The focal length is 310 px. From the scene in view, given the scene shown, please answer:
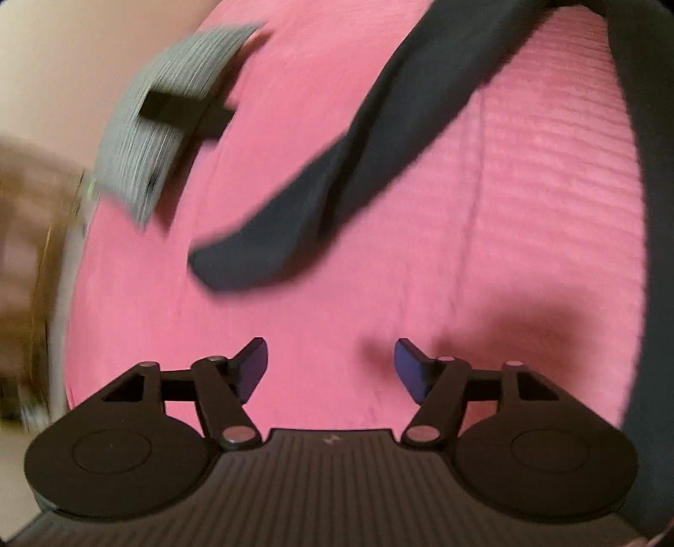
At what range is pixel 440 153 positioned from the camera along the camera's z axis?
0.257 metres

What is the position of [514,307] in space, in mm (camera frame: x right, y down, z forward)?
(132, 25, 202)

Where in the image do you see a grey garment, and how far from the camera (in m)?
(168, 110), 0.386 m

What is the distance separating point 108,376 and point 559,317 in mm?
782

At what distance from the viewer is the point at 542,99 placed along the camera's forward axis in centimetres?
20.8

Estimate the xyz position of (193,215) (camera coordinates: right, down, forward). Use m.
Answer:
(-0.217, -0.090, 0.435)

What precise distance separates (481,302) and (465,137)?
150 mm

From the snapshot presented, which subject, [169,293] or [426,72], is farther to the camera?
[169,293]

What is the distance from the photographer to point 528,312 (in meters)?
0.196

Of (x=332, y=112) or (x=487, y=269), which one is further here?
(x=332, y=112)

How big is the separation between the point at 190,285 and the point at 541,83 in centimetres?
49.2

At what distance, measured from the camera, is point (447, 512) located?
0.038m

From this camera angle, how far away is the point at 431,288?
244 millimetres

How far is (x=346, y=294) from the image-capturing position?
0.930 feet

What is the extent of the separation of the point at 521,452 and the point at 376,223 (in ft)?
0.808

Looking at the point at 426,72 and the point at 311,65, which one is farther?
the point at 311,65

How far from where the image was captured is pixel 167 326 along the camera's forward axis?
1.382 feet

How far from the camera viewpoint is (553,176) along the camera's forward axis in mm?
199
